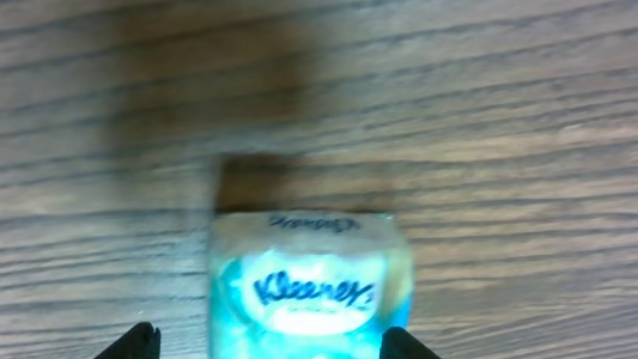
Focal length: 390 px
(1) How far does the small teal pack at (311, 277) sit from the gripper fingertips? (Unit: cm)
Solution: 1.9 cm
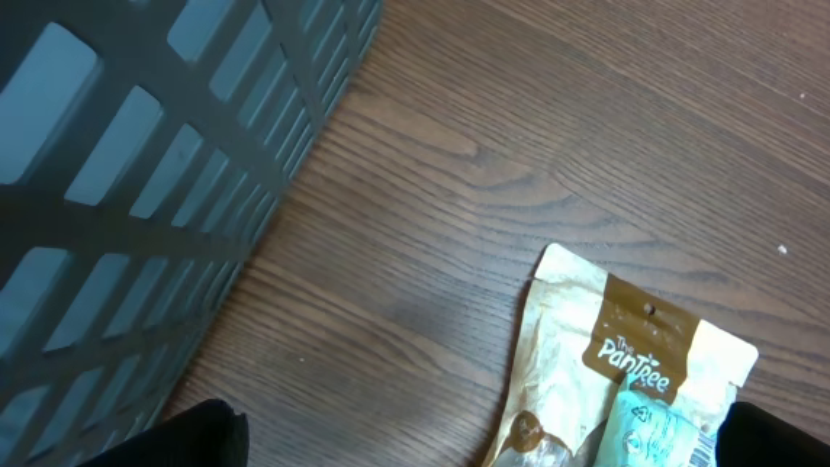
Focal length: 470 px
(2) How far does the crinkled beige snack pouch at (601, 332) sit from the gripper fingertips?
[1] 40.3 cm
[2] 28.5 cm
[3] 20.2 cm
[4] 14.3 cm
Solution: [3] 20.2 cm
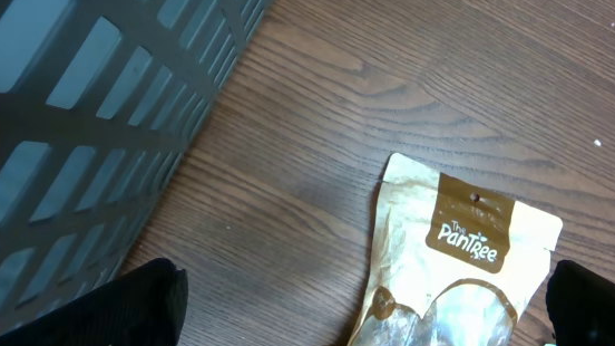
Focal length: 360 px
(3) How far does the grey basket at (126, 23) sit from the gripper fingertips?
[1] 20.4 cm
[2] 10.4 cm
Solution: [2] 10.4 cm
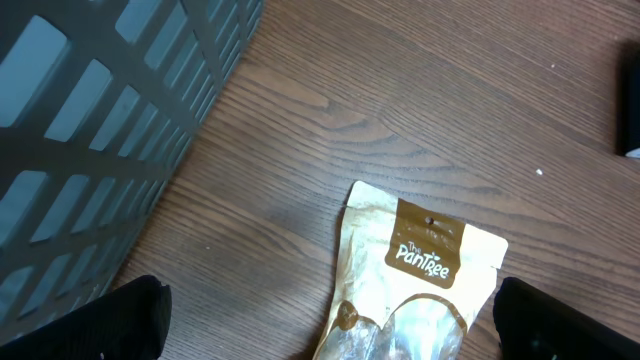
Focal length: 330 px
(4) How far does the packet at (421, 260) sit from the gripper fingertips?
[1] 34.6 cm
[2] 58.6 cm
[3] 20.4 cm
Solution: [3] 20.4 cm
